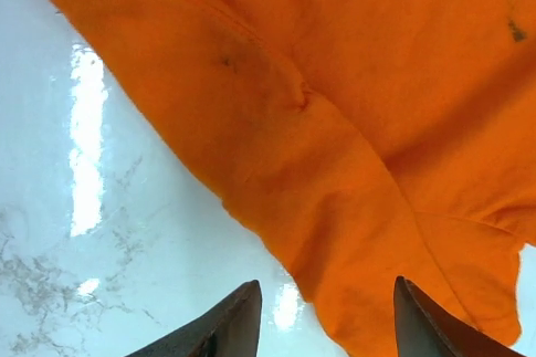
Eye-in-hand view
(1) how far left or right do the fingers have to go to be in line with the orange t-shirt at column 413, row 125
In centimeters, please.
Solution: 3.9 cm right
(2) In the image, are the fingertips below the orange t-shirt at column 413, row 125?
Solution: yes
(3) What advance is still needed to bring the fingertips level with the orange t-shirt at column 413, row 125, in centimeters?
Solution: ~7.8 cm
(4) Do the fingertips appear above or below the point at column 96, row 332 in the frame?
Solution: above
